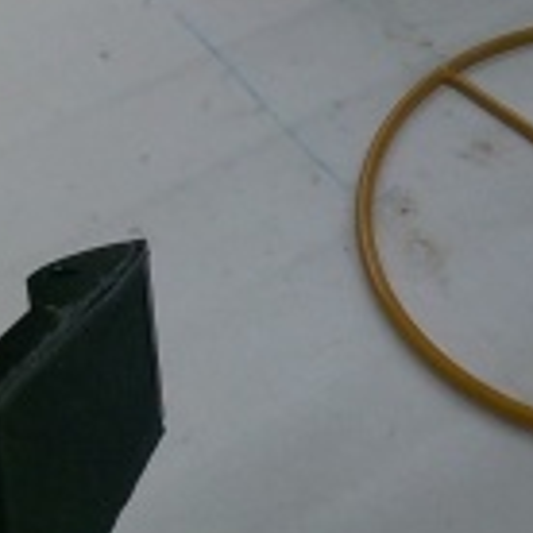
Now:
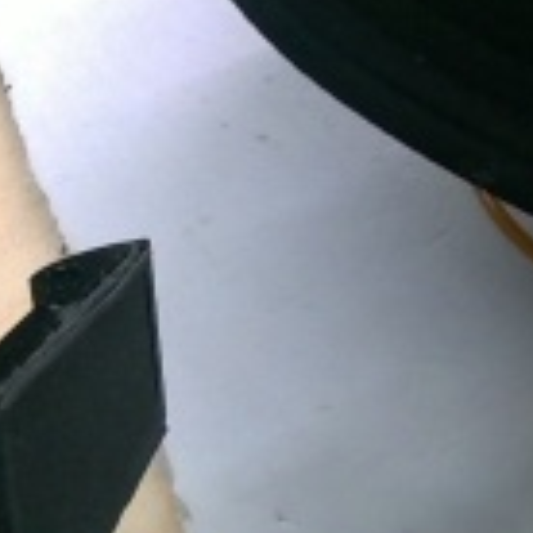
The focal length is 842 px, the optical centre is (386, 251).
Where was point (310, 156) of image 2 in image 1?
[191, 251]
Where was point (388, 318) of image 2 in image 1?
[275, 452]
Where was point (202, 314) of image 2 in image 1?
hidden
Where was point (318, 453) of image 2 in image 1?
out of view
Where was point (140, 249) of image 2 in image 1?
on the gripper
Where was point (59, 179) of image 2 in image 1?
out of view
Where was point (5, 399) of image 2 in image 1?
on the gripper
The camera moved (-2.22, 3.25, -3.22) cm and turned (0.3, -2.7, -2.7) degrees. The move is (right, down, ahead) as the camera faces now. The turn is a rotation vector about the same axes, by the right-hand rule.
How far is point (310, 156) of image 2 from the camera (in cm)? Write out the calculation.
Match in image 1: (191, 251)
Lens distortion: small
With the camera's turn undone = (191, 251) rotated by (-0.3, 2.7, 2.7) degrees = (232, 247)
Shift in y = 247 - 156 = 91 px
Pixels from centre = 247 - 251 = -4 px
Depth = (focal length × move down - pixels from centre × move ahead) / shift = (842 × 3.25 - (-4) × (-3.22)) / 91 = (2736.5 - 12.88) / 91 = 2723.62 / 91 = 29.9 cm
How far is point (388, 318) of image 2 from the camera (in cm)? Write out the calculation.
Match in image 1: (275, 452)
Lens distortion: small
With the camera's turn undone = (275, 452) rotated by (-0.3, 2.7, 2.7) degrees = (306, 451)
Shift in y = 451 - 318 = 133 px
Pixels from centre = 451 - 251 = 200 px
Depth = (focal length × move down - pixels from centre × move ahead) / shift = (842 × 3.25 - 200 × (-3.22)) / 133 = (2736.5 - (-644)) / 133 = 3380.5 / 133 = 25.4 cm
